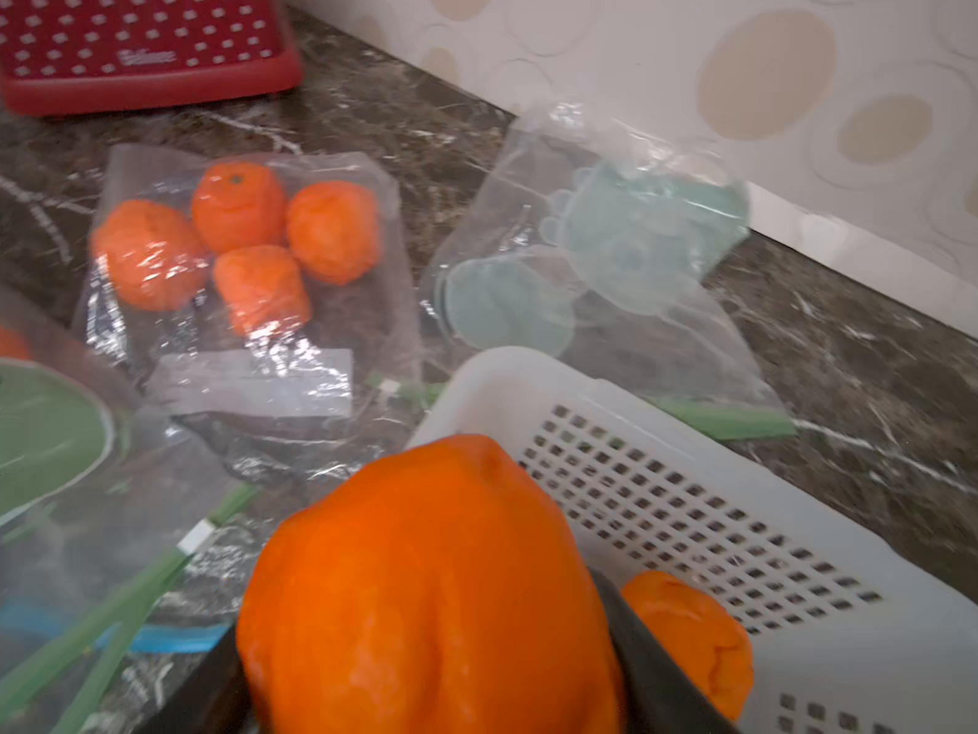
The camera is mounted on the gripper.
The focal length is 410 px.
<question>Estimate the orange at (334, 226)'s real width, not how big it looks in the image.</question>
<answer>It measures about 6.7 centimetres.</answer>
<question>Range to the orange at (334, 226)?</question>
<answer>30.3 centimetres from the camera.</answer>
<question>Say the depth of the white basket.</question>
<answer>It's 19.3 centimetres away.</answer>
